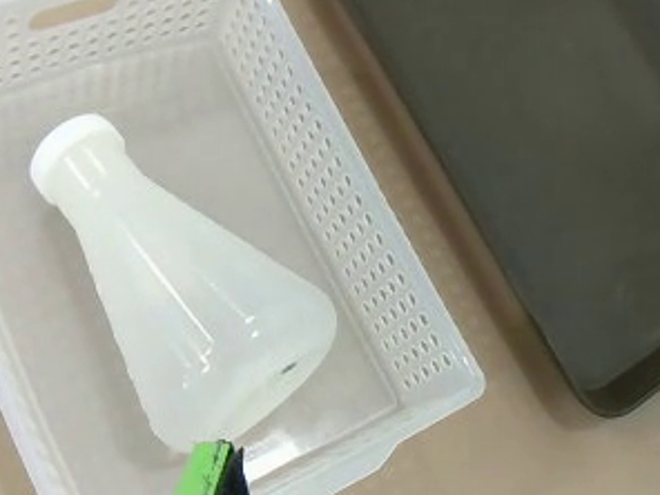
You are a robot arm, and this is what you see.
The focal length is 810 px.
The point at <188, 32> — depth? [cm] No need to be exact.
~49 cm

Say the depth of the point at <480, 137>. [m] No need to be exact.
~0.53 m

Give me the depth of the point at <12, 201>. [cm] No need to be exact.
~43 cm

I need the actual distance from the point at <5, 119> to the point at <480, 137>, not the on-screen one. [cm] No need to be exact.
~30 cm

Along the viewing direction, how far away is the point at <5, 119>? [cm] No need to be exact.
~44 cm

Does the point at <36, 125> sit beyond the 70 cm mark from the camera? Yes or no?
No

